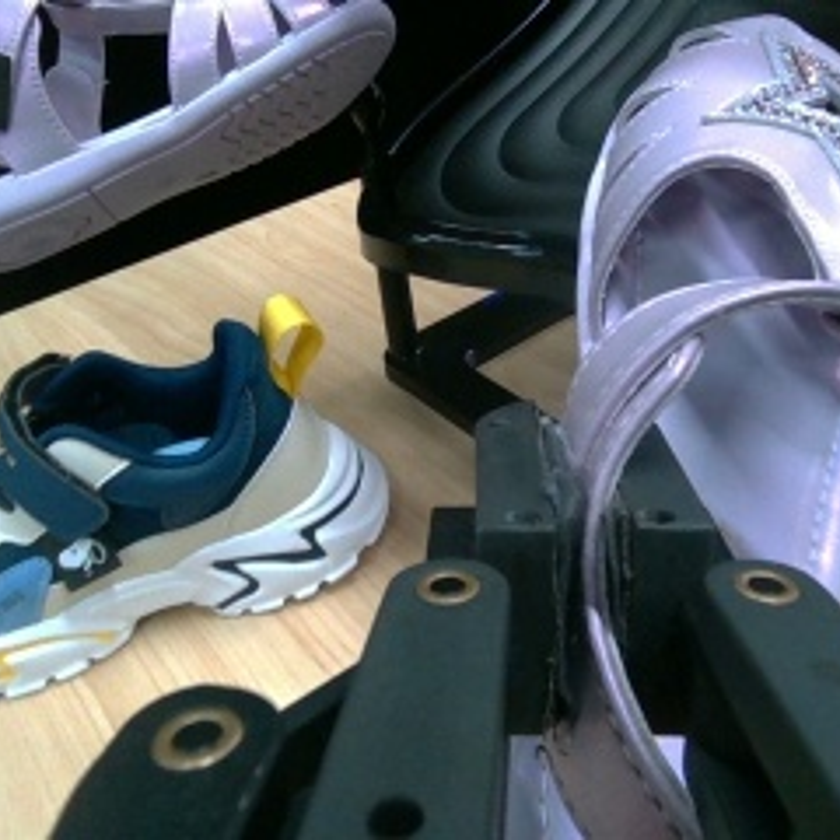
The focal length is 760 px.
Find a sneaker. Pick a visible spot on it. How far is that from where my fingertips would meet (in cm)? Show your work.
Where the fingertips would meet: at (555, 477), depth ~ 11.2 cm
Sneaker: at (159, 491), depth ~ 25.8 cm
Forward = object depth - fingertip depth = 25.8 - 11.2 = 14.6 cm
Right of the fingertips ~ -12.3 cm
Down from the fingertips ~ 1.6 cm
Total distance = sqrt(forward**2 + right**2 + down**2) = sqrt(14.6**2 + (-12.3)**2 + 1.6**2) = 19.2 cm
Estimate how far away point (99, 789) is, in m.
0.052
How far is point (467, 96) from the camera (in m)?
0.370
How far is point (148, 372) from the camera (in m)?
0.301
